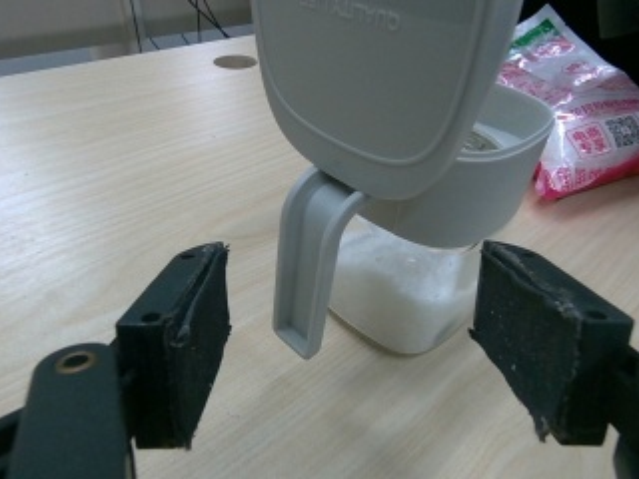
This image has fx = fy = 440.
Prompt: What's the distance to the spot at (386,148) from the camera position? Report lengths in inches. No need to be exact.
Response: 5in.

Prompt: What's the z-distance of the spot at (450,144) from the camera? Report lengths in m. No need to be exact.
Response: 0.10m.

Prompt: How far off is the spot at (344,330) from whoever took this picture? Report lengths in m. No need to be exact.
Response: 0.20m.

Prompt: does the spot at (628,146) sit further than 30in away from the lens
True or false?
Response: False.

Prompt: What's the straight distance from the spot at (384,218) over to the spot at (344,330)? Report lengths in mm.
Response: 73mm.

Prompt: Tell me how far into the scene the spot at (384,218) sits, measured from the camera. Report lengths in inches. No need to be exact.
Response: 6in.

